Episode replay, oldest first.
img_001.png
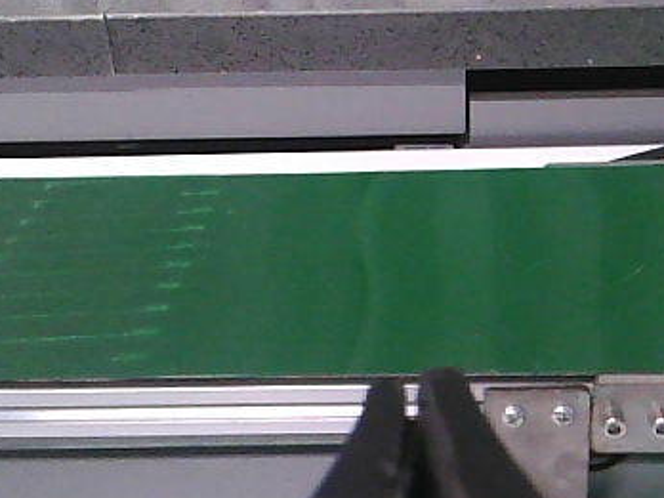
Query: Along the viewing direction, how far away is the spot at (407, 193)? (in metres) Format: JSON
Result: {"answer_m": 0.406}
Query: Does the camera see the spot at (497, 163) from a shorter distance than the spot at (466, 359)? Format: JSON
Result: {"answer": false}
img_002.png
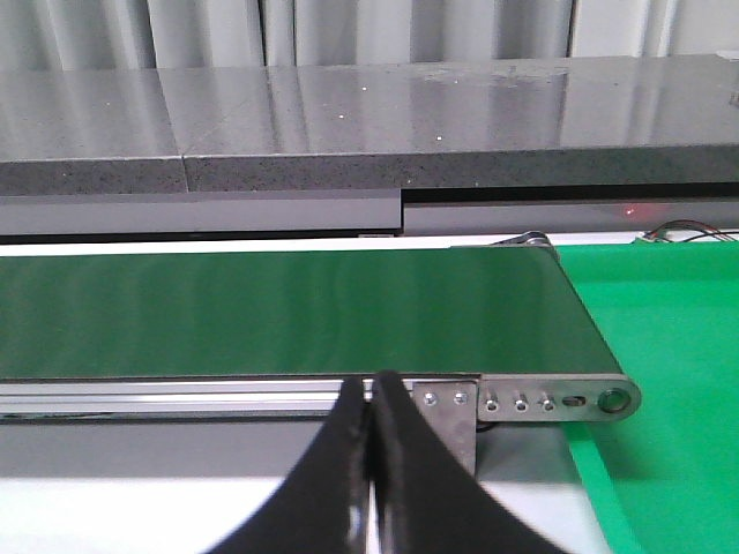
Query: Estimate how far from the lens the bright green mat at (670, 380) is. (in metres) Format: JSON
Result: {"answer_m": 0.386}
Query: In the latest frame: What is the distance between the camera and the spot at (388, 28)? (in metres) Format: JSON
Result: {"answer_m": 1.112}
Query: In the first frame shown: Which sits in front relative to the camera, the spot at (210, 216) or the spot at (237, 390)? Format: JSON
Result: {"answer": "spot at (237, 390)"}
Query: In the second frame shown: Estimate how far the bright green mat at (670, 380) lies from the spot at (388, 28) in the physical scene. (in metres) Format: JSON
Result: {"answer_m": 0.917}
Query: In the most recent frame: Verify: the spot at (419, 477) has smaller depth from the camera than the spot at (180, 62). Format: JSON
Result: {"answer": true}
